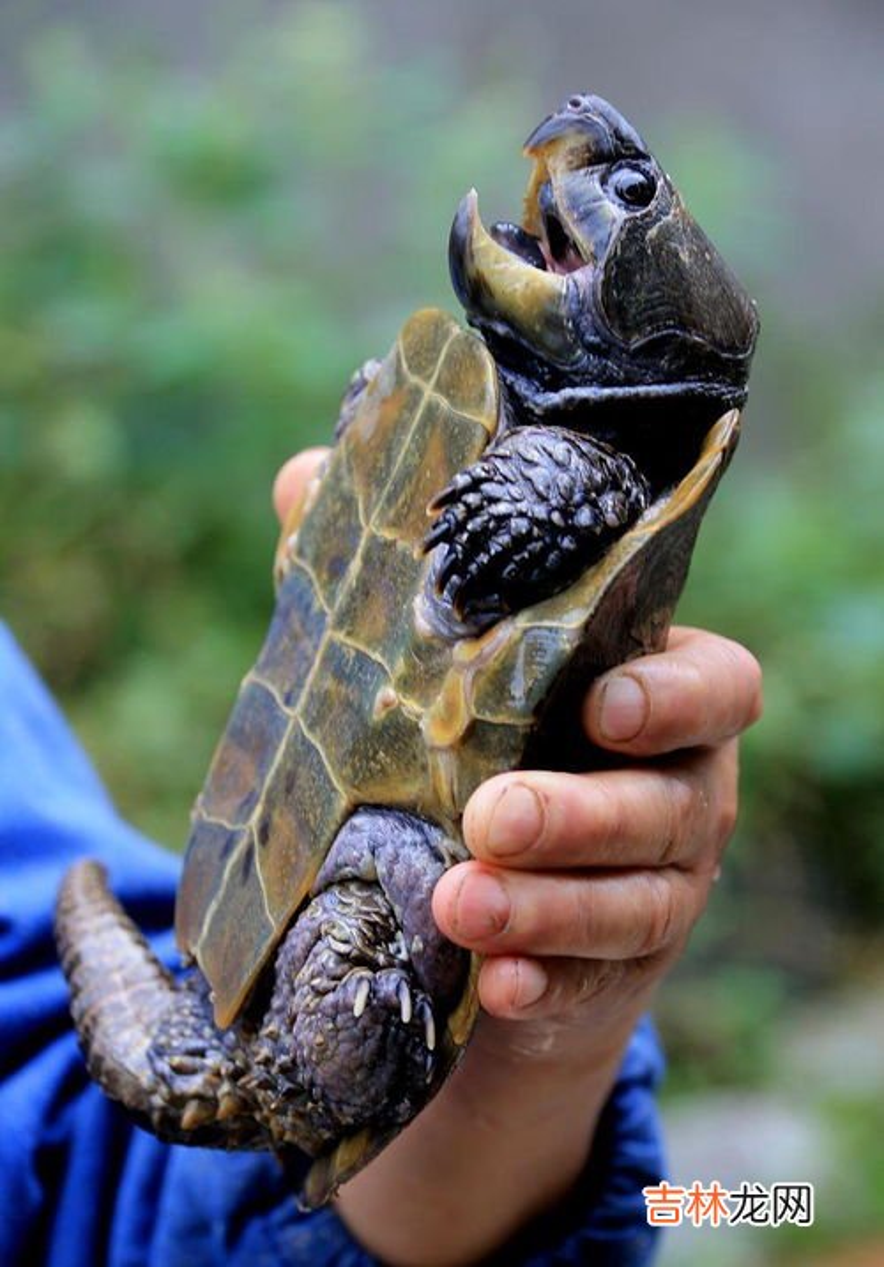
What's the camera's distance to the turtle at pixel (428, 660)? 404 mm
